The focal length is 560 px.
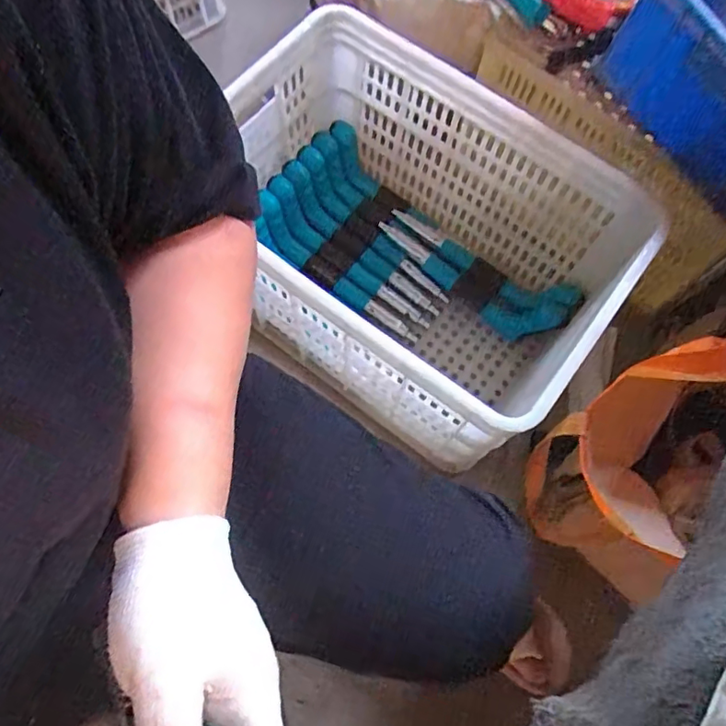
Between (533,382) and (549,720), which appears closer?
(549,720)

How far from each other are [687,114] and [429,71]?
1.061ft

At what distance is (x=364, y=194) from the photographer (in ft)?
3.253

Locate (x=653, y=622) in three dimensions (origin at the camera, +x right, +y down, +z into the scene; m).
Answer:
(0.130, 0.116, 0.247)

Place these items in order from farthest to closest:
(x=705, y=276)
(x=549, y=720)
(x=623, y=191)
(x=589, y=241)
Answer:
(x=705, y=276) > (x=589, y=241) > (x=623, y=191) > (x=549, y=720)

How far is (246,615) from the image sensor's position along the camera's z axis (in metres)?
0.246

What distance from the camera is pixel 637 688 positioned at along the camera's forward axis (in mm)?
229

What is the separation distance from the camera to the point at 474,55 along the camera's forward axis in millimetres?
816

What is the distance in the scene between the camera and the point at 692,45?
24.35 inches

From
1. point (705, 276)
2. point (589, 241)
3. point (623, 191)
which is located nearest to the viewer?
point (623, 191)

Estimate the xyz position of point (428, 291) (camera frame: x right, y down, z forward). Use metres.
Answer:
(0.107, -0.118, 0.915)

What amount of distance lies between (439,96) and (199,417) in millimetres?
636

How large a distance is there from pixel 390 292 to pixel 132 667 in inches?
29.89

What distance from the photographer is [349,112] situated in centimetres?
88.9

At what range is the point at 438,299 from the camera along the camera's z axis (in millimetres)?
908

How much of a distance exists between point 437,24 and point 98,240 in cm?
76.7

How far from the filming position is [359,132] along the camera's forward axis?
0.924m

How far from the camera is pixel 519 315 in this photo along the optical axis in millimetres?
903

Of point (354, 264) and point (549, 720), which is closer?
point (549, 720)

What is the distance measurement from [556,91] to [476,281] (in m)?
0.289

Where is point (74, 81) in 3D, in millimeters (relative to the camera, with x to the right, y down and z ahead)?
(-96, -93, 186)

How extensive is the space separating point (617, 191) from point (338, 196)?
459 mm

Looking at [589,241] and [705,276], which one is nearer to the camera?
[589,241]
